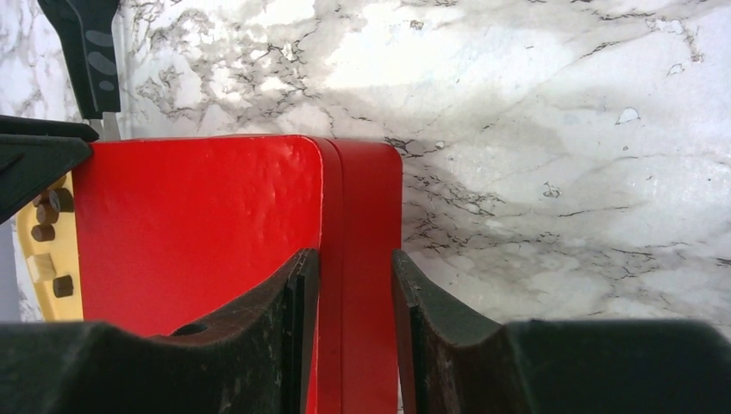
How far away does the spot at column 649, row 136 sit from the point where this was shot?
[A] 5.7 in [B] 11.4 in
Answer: A
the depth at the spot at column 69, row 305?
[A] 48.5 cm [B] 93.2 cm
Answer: A
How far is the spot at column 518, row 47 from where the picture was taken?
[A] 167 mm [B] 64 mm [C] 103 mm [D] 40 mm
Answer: A
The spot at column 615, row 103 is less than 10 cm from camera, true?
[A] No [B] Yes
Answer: A
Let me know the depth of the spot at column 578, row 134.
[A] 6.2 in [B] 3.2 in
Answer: A
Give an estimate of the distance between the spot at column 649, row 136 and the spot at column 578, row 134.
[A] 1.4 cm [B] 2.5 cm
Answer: B
